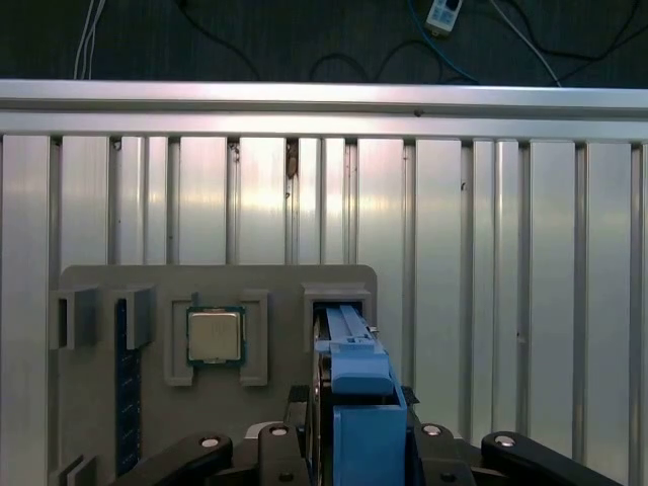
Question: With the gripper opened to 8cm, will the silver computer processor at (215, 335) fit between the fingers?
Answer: yep

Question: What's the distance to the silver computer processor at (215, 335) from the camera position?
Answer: approximately 25.0cm

